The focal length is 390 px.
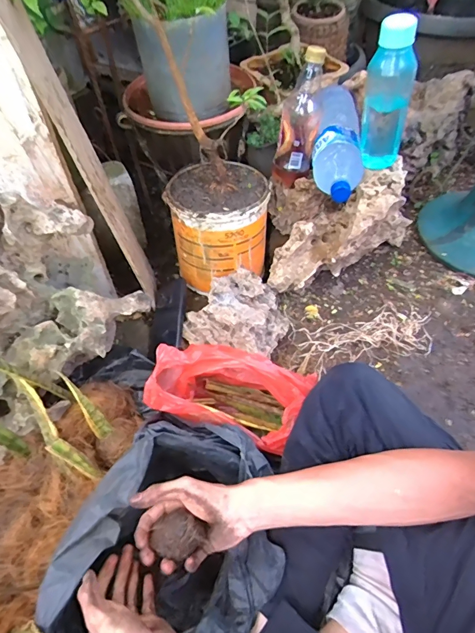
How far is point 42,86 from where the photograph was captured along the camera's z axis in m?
0.474

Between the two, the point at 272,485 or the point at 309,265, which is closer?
the point at 272,485

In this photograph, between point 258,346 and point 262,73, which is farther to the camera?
point 262,73

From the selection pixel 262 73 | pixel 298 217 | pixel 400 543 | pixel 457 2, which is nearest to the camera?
pixel 400 543

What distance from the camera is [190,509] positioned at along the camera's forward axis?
0.431 meters

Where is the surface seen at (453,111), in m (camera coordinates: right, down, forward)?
(0.506, -0.481, 0.927)

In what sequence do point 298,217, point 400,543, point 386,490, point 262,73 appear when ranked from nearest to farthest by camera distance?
point 386,490 → point 400,543 → point 298,217 → point 262,73

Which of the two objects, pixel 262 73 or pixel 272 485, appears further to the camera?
pixel 262 73

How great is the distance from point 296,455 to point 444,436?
19.0cm

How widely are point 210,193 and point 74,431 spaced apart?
17.36 inches

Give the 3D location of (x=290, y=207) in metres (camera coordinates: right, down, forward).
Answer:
(0.102, -0.212, 0.763)

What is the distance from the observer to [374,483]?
0.429 meters

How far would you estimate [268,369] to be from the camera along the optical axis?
22.94 inches

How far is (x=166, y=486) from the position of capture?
1.403ft

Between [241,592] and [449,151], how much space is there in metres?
1.094

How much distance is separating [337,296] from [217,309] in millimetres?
288

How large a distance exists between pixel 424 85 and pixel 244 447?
93.3 cm

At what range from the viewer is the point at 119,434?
0.572m

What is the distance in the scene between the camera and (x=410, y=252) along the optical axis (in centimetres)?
90.8

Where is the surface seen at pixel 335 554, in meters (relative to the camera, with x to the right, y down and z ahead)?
(0.124, 0.302, 0.499)

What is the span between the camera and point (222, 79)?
2.295 ft

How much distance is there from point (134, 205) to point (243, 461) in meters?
0.566

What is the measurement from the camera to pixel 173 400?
56.6cm
